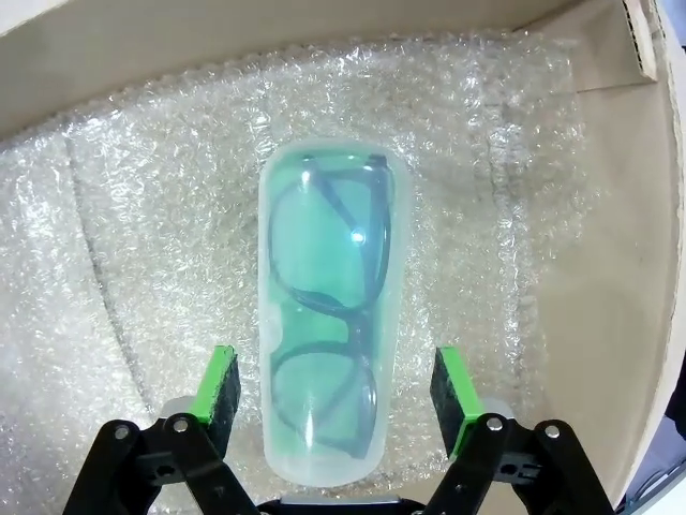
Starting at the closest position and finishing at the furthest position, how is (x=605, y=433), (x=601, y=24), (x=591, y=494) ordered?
1. (x=591, y=494)
2. (x=601, y=24)
3. (x=605, y=433)

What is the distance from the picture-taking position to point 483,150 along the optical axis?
0.173m

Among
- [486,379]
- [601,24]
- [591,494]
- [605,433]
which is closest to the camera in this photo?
[591,494]

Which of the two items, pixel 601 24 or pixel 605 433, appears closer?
pixel 601 24

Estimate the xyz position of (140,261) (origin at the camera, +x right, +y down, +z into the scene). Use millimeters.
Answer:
(-94, -2, 164)

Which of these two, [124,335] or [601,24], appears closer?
[601,24]

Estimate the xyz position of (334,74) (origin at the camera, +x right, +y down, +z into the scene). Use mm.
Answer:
(-4, -85, 160)

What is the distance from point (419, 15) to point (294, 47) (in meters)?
0.055

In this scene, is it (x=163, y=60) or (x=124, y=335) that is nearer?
(x=163, y=60)

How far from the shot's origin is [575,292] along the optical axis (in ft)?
0.529

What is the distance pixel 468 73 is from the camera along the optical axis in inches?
6.57

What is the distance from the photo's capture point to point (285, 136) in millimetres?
163

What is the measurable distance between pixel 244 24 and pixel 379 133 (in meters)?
0.078

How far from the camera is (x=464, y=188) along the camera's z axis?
17.9cm

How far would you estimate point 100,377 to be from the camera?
0.565 ft

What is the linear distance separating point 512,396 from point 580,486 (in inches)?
5.93

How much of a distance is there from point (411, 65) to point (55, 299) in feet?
0.689

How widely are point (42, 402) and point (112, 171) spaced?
0.144 m

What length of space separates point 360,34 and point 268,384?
0.162 metres

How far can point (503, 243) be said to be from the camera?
7.37 inches

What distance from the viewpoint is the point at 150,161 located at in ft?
0.507

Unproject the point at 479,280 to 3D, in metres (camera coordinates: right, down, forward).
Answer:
(0.070, 0.008, 0.193)

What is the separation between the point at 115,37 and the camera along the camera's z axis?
0.091 meters
